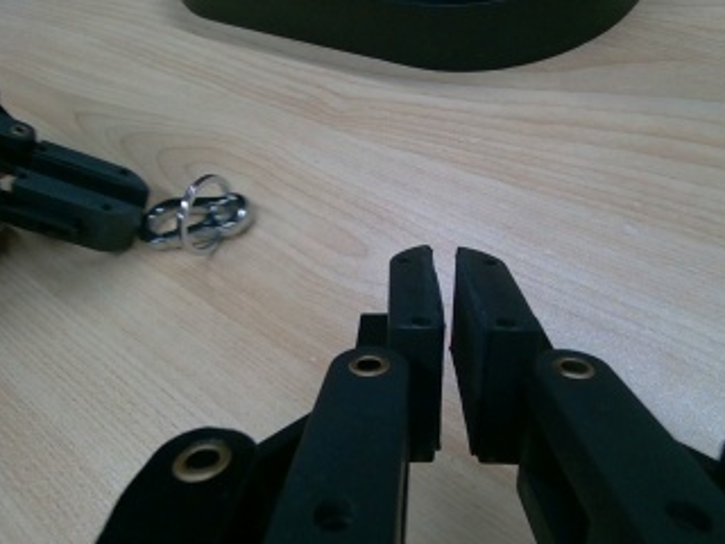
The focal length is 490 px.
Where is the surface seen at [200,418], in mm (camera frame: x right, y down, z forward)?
(-49, 45, 155)

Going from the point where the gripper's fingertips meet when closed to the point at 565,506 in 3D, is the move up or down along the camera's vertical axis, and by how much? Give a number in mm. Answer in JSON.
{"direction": "down", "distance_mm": 24}

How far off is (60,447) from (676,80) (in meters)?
0.251

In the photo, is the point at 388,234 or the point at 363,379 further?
the point at 388,234

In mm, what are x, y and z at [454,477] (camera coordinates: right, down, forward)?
(24, 53, 125)

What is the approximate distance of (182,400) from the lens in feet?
0.526

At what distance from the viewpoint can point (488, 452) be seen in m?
0.080

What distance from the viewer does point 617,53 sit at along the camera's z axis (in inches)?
7.65

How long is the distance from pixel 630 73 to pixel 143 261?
20.6 cm

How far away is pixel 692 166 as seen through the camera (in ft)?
0.512

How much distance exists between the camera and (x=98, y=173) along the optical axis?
19.1 centimetres

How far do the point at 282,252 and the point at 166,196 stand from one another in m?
0.069

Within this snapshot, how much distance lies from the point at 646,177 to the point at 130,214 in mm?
183

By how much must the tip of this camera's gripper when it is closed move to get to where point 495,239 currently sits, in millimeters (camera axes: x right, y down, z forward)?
(26, -17, 50)

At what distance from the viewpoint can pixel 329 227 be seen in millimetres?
183

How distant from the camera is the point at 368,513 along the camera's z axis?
0.048m

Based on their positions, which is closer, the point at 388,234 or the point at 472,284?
the point at 472,284

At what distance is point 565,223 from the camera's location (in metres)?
0.158

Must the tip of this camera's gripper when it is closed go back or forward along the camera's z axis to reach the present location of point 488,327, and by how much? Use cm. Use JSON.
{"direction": "back", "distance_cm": 3.6}

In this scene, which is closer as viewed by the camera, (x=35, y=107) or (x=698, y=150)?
(x=698, y=150)

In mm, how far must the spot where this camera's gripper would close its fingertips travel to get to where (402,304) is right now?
29

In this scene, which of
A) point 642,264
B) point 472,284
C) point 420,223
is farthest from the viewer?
point 420,223

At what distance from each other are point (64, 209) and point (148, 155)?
6.6cm

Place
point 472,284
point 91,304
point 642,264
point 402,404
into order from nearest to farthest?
point 402,404 < point 472,284 < point 642,264 < point 91,304

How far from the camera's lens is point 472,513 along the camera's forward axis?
0.120m

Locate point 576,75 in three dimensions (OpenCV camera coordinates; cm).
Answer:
(8.7, -8.0, 19.3)

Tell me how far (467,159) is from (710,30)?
0.381 ft
